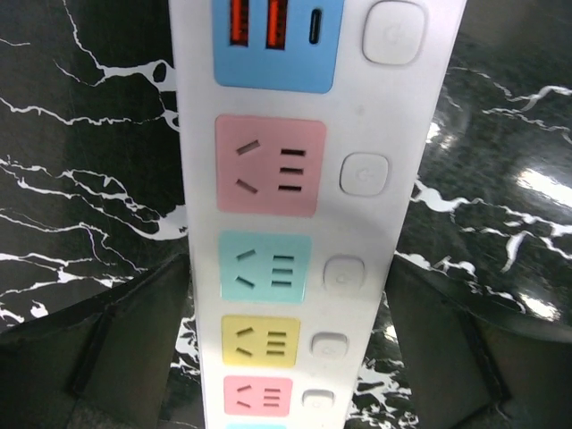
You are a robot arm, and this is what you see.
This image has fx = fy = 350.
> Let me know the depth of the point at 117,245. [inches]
6.5 inches.
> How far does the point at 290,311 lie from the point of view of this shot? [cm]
14.0 centimeters.
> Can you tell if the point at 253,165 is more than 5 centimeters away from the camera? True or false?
True.
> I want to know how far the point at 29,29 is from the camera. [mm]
120 millimeters.
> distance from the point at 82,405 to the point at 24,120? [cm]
11.7 centimeters.
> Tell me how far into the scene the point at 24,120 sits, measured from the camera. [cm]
13.6 centimeters.
